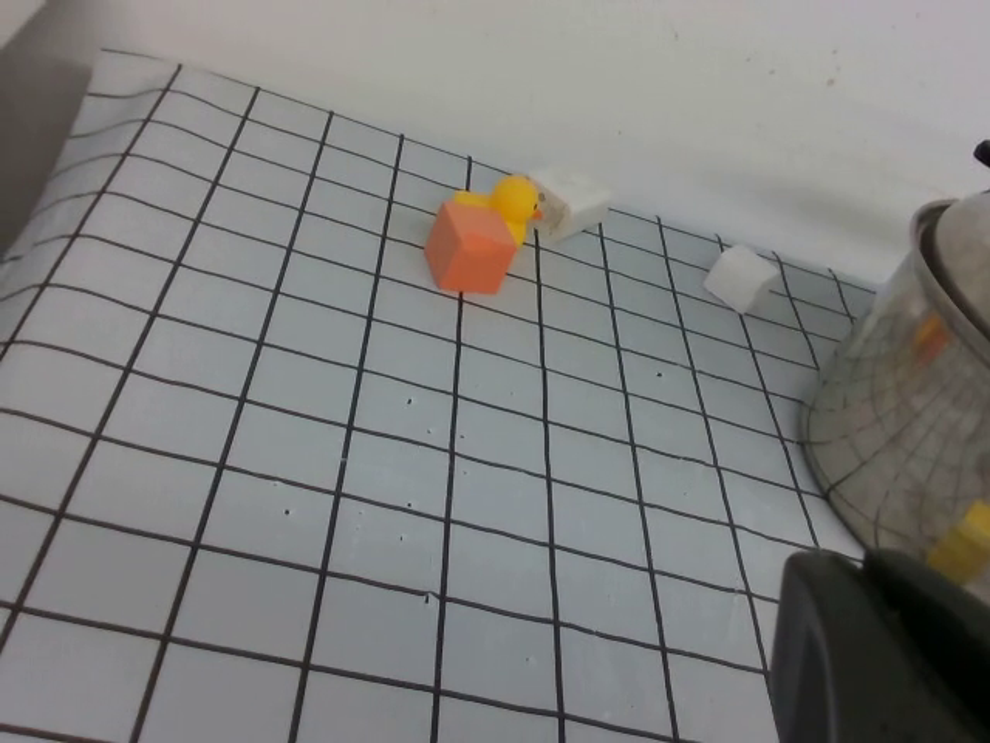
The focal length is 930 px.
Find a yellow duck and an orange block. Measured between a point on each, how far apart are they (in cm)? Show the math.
Yellow duck: pixel (514, 197), depth: about 58.3 cm
Orange block: pixel (469, 246), depth: about 52.3 cm
Gap in the image plane: about 4.8 cm
Depth gap = 58.3 - 52.3 = 6.0 cm
Total distance = sqrt(gap in the image plane^2 + depth gap^2) = sqrt(4.8^2 + 6.0^2) = 7.7 cm
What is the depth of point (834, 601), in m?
0.095
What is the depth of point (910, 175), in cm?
70.6
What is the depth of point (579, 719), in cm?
35.9
